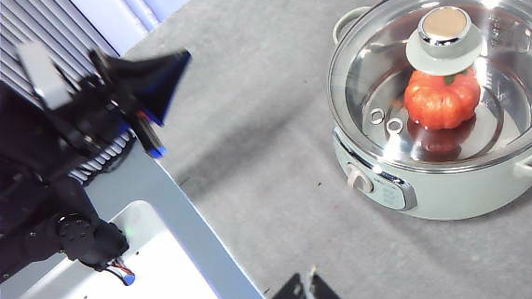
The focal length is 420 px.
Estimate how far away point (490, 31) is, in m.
0.456
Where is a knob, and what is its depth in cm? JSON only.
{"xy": [355, 173], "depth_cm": 45.0}
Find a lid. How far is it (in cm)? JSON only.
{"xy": [501, 52], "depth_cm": 46.8}
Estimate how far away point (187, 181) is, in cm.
62.9
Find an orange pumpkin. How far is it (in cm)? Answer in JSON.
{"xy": [438, 101], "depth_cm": 45.5}
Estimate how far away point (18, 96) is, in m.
0.363
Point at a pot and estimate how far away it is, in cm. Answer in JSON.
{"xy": [462, 171], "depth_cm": 38.3}
